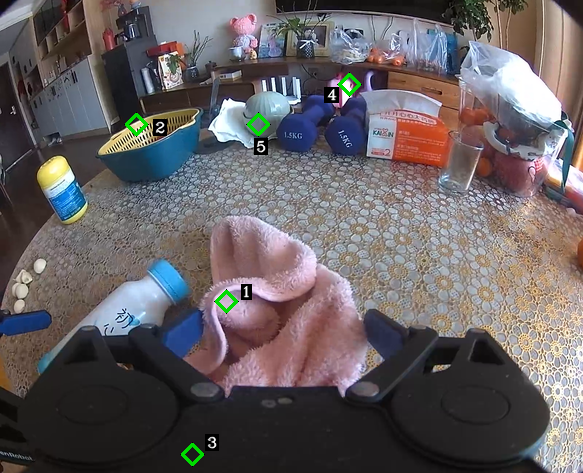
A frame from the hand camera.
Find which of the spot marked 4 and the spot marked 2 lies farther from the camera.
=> spot marked 4
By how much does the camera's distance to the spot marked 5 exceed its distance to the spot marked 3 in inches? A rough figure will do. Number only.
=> 16
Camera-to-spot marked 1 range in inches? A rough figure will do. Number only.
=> 5
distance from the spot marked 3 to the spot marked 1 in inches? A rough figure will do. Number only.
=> 4
